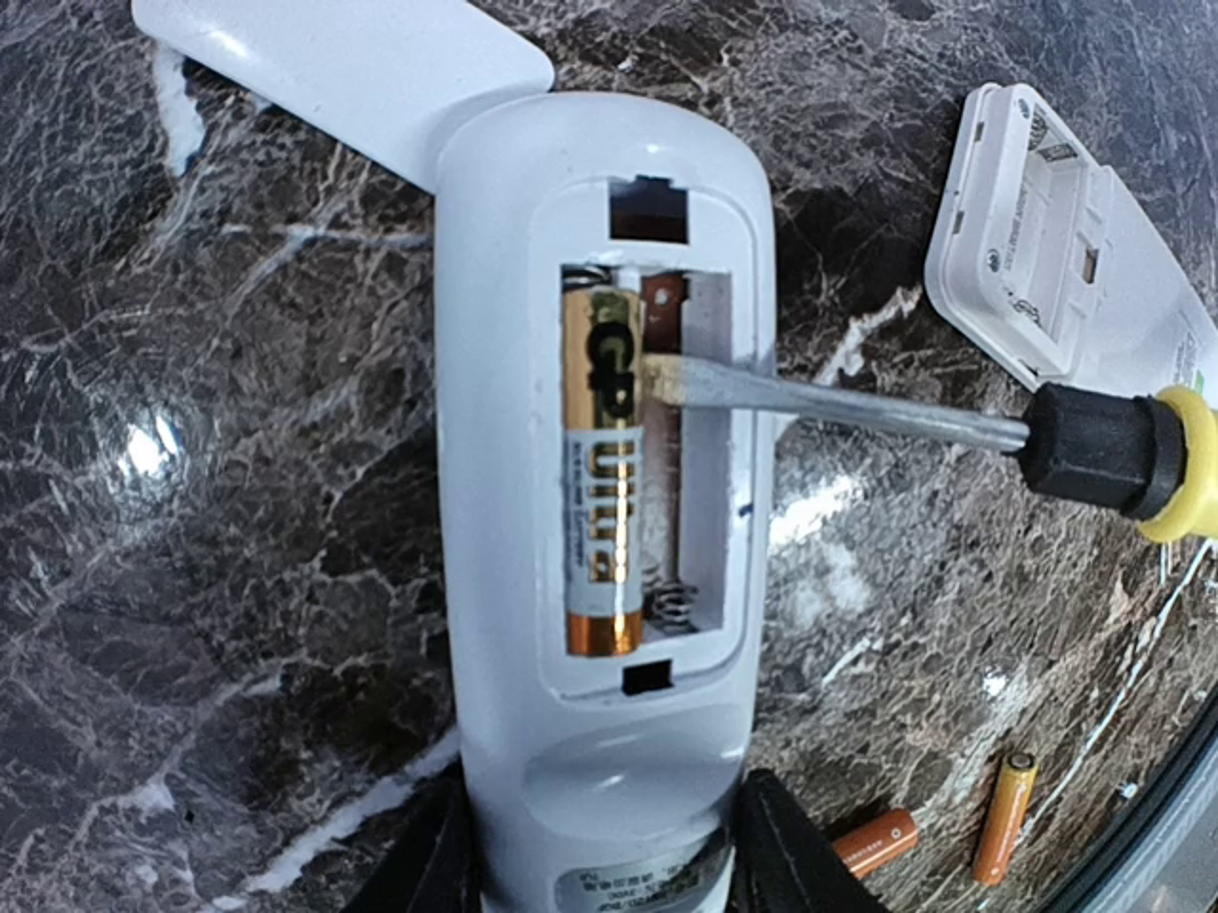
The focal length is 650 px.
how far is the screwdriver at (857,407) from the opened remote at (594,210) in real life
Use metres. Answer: 0.037
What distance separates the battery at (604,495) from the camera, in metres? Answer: 0.072
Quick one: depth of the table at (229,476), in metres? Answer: 0.079
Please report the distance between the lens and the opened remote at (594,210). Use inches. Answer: 2.7
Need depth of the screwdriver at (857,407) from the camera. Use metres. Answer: 0.071
